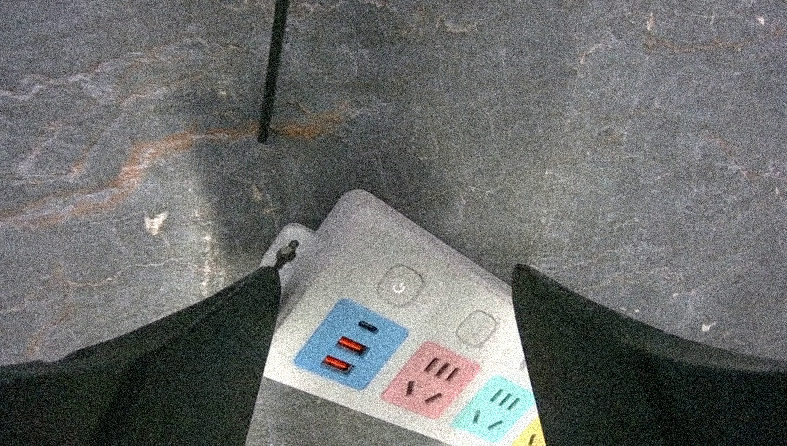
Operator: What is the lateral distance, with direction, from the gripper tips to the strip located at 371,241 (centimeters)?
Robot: Should be 0.8cm left.
